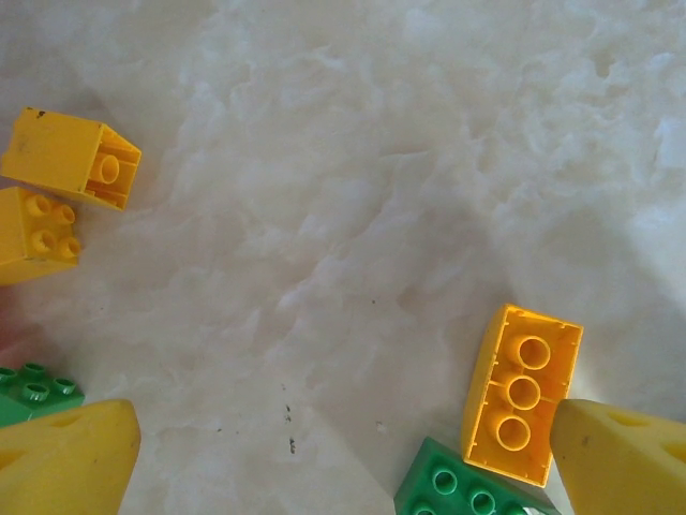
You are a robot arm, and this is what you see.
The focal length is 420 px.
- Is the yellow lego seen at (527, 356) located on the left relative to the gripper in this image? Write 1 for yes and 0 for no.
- 0
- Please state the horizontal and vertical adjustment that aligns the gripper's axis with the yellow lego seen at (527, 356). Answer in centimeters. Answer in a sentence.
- The sideways and vertical offset from the gripper's axis to the yellow lego seen at (527, 356) is 7.5 centimeters to the right and 3.6 centimeters down.
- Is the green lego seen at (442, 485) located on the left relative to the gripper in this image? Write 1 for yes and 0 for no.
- 0
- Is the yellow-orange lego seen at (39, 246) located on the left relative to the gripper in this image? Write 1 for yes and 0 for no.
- 1
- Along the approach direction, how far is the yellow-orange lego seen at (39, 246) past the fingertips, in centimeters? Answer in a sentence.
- The along-axis distance from the fingertips to the yellow-orange lego seen at (39, 246) works out to 9.3 centimeters.
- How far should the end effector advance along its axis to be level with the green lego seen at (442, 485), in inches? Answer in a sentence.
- Looking down the gripper's axis, the fingertips are behind the green lego seen at (442, 485) by 1.6 inches.
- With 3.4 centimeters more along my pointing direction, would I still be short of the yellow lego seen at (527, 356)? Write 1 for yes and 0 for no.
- 1
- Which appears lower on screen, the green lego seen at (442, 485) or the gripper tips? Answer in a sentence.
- In the image, the green lego seen at (442, 485) appears lower than the gripper tips.
